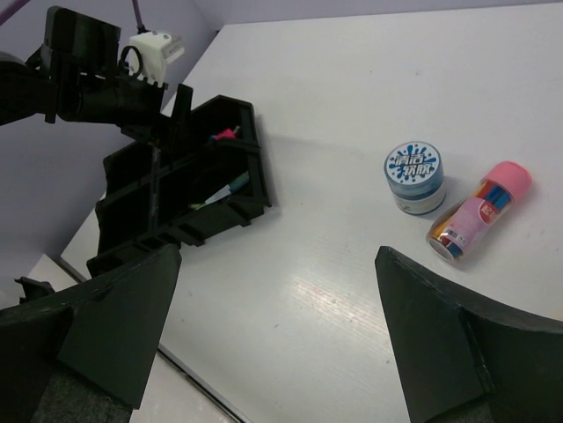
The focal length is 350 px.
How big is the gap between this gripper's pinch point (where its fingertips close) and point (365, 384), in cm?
29.6

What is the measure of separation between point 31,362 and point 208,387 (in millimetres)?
440

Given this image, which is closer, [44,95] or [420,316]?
[420,316]

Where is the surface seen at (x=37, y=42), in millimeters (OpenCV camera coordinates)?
(-484, -319, 656)

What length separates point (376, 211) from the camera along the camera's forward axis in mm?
465

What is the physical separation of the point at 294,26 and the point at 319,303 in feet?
2.01

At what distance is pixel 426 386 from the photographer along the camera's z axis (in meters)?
0.10

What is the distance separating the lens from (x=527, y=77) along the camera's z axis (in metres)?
0.46

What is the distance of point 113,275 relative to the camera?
105 mm

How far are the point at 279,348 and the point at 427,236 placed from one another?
0.742ft

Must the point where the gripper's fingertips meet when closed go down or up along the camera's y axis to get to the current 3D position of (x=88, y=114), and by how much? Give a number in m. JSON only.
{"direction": "up", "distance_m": 0.131}

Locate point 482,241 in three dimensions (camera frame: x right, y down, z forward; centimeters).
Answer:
(21.9, 3.7, 38.9)

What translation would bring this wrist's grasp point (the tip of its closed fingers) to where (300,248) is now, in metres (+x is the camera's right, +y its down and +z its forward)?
(0.022, 0.036, 0.340)

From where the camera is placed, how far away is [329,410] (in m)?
0.38

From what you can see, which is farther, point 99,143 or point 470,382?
point 99,143

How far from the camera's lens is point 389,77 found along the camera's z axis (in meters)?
0.56

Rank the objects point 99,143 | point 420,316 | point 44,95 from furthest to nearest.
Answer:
point 99,143
point 44,95
point 420,316

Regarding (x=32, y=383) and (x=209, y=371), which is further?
(x=209, y=371)

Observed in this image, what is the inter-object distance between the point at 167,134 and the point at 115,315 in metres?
0.45

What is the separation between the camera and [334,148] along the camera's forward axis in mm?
546

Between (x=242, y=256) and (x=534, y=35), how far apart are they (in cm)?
52.7

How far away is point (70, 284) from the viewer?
2.186ft

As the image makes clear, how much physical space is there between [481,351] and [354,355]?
0.35 metres

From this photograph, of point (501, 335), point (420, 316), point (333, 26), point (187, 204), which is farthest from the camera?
point (333, 26)

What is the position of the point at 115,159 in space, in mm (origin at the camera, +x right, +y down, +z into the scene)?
(-348, -98, 687)

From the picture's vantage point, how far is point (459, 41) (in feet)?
1.76

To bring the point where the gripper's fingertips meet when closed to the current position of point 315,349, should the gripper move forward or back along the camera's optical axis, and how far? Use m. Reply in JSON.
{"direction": "forward", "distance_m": 0.265}
